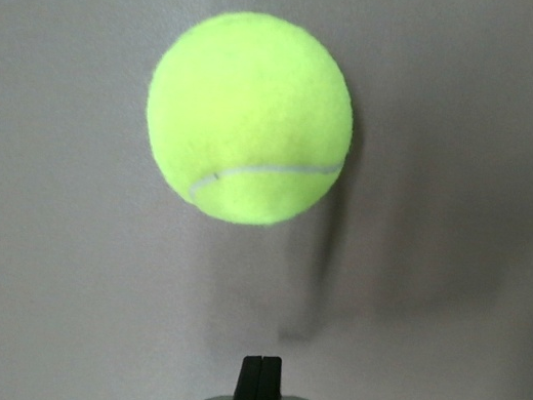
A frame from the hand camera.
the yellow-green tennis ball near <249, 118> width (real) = 69 mm
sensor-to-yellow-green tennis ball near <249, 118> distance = 119 mm
